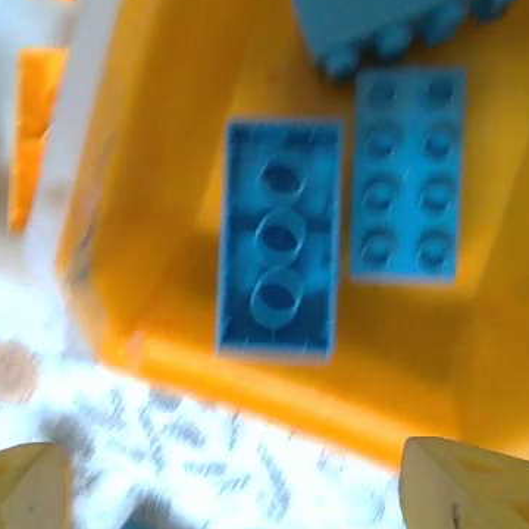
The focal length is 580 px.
### To remove the part of the orange-yellow container at [503, 359] from the shot by discarding one half, right or left, which half goes? Return JSON.
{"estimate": "right"}

### Could the gripper sweep through the whole left half of the photo and hit the part of the orange-yellow container at [503, 359]? Return JSON.
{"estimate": "no"}

